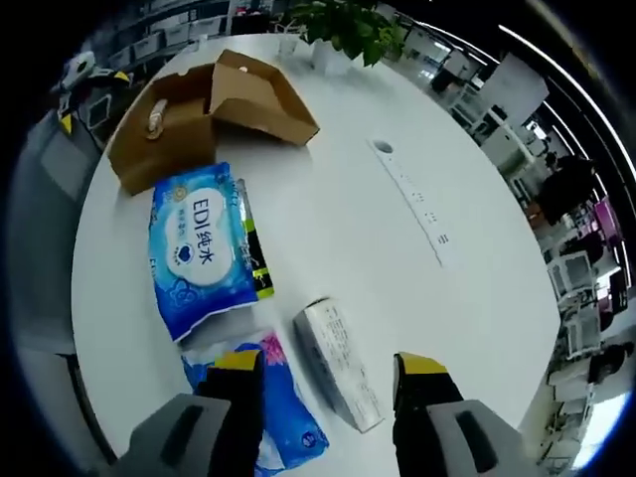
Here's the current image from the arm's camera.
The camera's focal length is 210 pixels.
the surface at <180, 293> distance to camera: 15.9 cm
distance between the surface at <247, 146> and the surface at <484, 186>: 60.4 cm
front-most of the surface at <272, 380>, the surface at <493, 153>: the surface at <272, 380>
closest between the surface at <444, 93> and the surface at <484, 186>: the surface at <484, 186>
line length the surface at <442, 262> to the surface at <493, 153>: 288.5 cm
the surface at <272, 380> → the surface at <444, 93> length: 486.2 cm
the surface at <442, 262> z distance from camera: 29.2 cm
